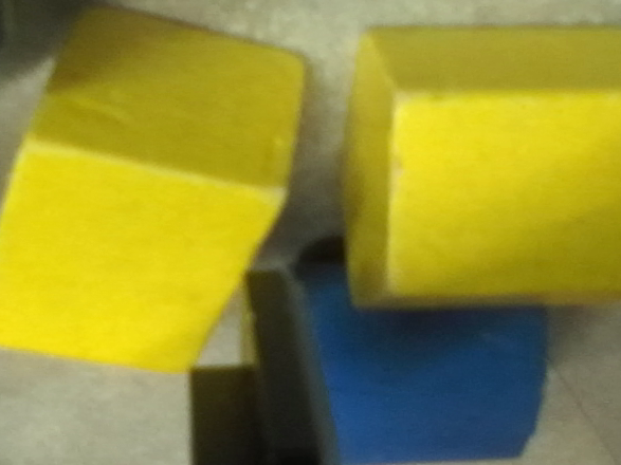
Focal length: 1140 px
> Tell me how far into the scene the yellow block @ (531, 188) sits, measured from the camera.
14.9 centimeters.
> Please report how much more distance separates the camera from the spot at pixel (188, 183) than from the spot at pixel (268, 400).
2.1 centimeters.
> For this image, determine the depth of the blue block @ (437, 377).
18.3 centimeters.
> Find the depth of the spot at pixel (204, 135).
14.4 centimeters.
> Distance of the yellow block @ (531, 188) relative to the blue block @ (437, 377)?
4.5 centimeters.
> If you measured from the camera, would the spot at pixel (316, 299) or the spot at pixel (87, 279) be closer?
The spot at pixel (87, 279).
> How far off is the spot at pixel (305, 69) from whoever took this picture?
16.2 centimeters.
